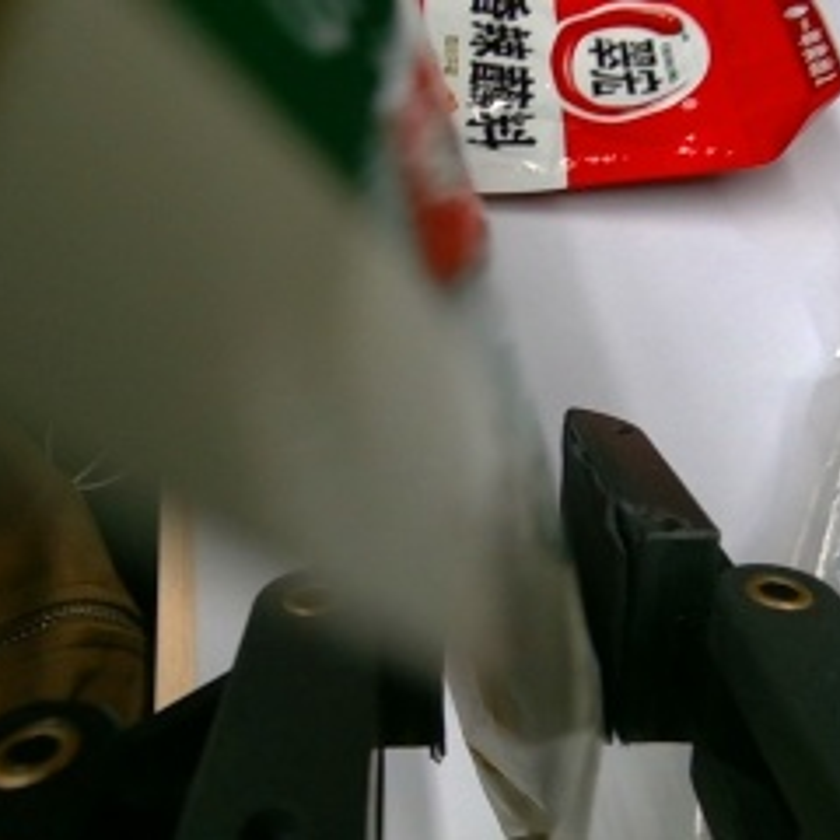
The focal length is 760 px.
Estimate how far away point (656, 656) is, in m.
0.075
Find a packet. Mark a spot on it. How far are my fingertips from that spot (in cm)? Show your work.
Where the fingertips would meet: pixel (500, 479), depth ~ 11.2 cm
Packet: pixel (638, 89), depth ~ 30.0 cm
Ahead = object depth - fingertip depth = 30.0 - 11.2 = 18.8 cm
Right of the fingertips ~ 7.0 cm
Down from the fingertips ~ -14.1 cm
Total distance = sqrt(ahead**2 + right**2 + down**2) = sqrt(18.8**2 + 7.0**2 + (-14.1)**2) = 24.5 cm
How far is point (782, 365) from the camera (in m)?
0.241
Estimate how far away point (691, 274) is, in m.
0.263
